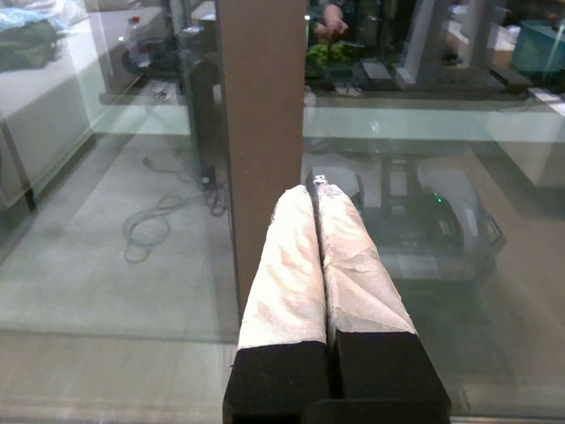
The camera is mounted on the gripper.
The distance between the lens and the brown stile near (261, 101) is 15.4 inches.
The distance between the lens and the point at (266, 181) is 17.4 inches.
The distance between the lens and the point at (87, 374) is 42.2 inches.
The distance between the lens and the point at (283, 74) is 14.8 inches.
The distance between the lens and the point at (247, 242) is 19.5 inches.
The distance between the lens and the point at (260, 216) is 18.6 inches.
